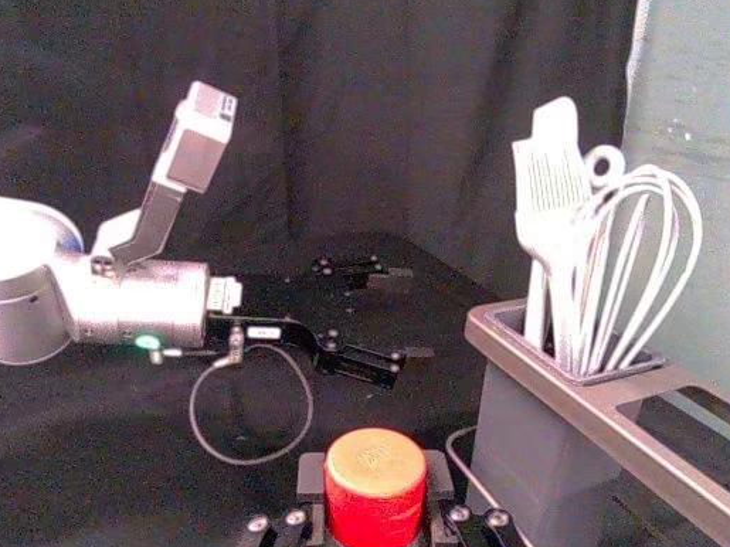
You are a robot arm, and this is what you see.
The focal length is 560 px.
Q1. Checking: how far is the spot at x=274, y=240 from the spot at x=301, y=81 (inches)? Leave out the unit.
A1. 9.2

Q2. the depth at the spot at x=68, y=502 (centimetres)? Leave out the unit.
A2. 35.5

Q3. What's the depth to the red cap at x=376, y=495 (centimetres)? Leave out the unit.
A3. 13.1

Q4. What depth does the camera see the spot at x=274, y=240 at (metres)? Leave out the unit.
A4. 0.839

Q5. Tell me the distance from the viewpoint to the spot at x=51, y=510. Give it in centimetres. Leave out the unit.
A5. 34.9

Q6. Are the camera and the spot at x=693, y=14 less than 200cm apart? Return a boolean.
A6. True

